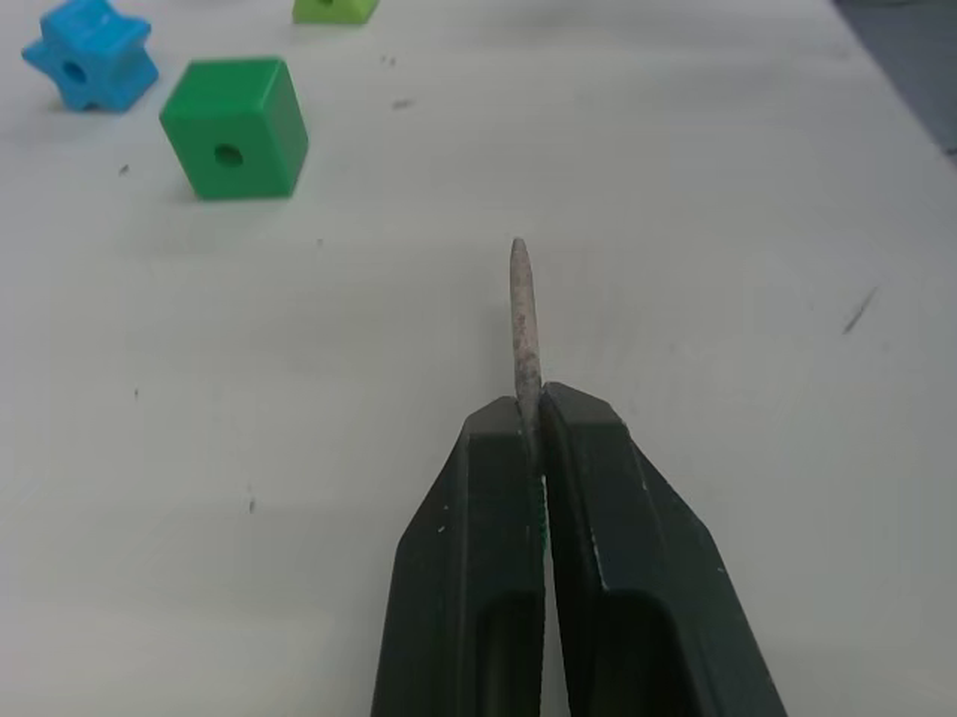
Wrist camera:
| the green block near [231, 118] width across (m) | 0.040 |
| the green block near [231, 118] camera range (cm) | 15.6 |
